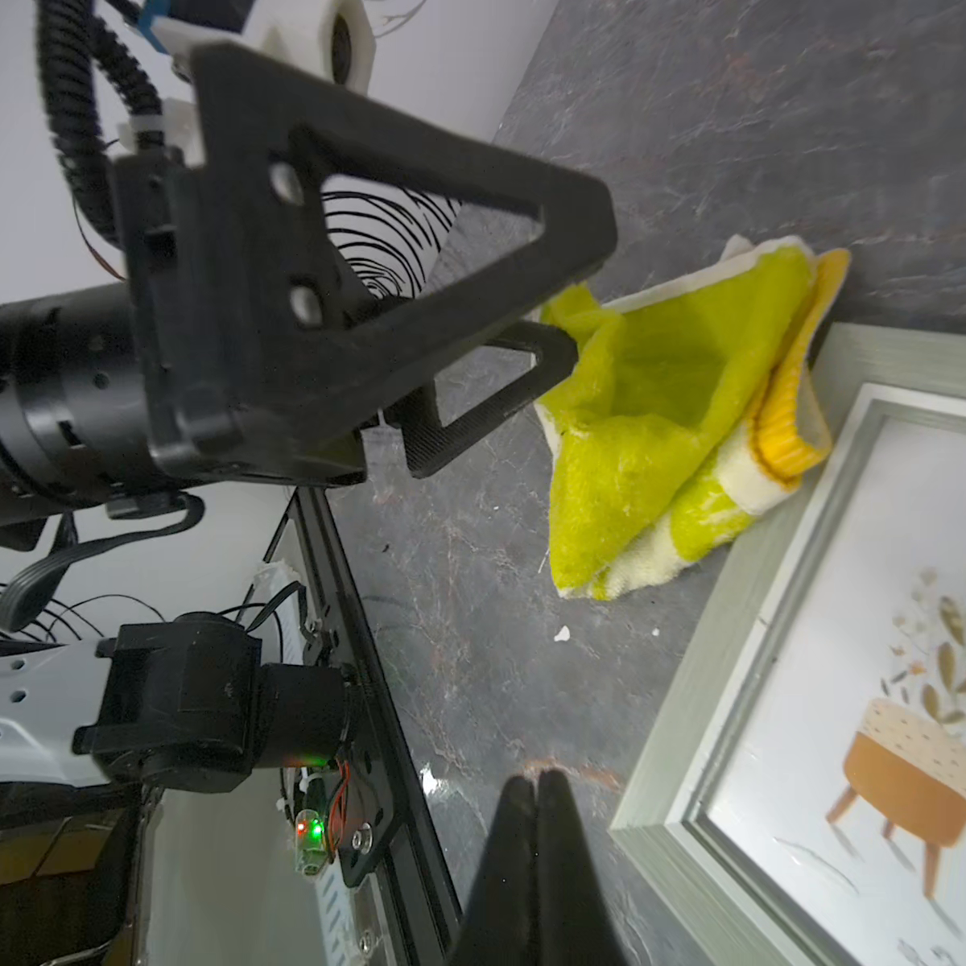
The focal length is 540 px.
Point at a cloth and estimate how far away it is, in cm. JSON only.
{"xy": [687, 434], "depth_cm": 18.0}
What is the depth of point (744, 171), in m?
0.27
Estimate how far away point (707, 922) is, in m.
0.17
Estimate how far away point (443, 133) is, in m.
0.10
